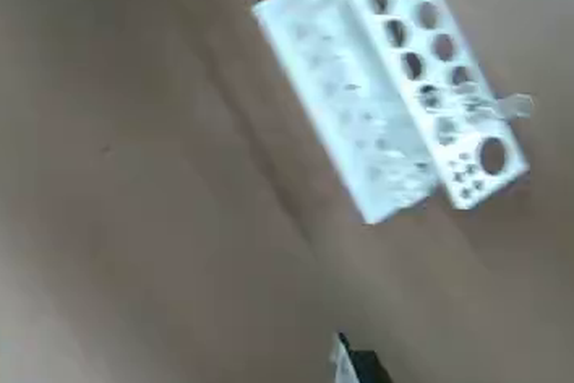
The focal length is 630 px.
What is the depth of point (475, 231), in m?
0.59
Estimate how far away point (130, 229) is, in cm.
51.7
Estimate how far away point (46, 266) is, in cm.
49.8
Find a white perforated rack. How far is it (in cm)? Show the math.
Pixel: (393, 23)
Edges: (313, 122), (467, 43)
Size in pixels = sqrt((467 - 313)**2 + (122 - 43)**2) = 173 px
Physical size ~ 15.0 cm
Depth = focal length * physical size / size in pixels = 630 * 15.0 / 173 = 54.6 cm
